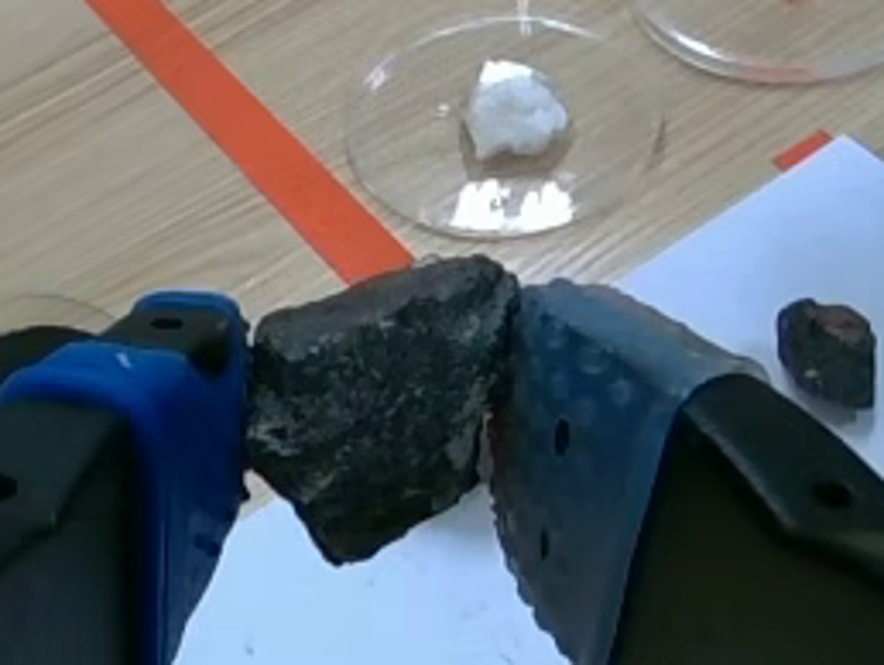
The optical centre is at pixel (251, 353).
What is the position of the rough grey-black mineral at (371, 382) expressed in the camera frame? Axes: x right, y down, z forward. Answer in millimeters.
=> (12, 3, 130)
